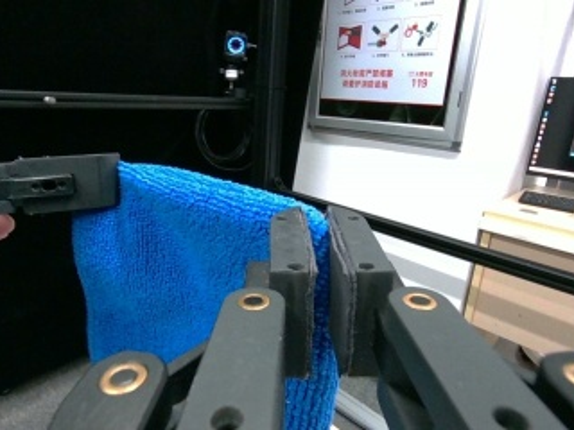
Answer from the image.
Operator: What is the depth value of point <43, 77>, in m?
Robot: around 1.001m
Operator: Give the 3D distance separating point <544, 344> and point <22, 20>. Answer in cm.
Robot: around 171.7cm
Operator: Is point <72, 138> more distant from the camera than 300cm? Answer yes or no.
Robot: no
